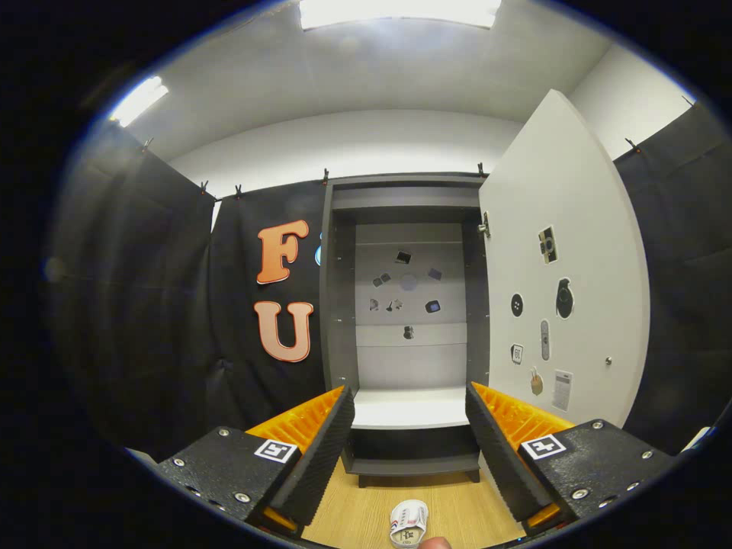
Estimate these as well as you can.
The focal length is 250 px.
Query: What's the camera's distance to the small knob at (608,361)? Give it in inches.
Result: 5.2 inches
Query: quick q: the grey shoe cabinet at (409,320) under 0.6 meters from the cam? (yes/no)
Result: No
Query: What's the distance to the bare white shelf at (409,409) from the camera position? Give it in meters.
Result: 0.533 meters
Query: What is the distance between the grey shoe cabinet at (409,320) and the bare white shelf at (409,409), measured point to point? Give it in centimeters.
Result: 31.3 centimeters
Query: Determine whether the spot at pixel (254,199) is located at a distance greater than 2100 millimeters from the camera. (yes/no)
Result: No
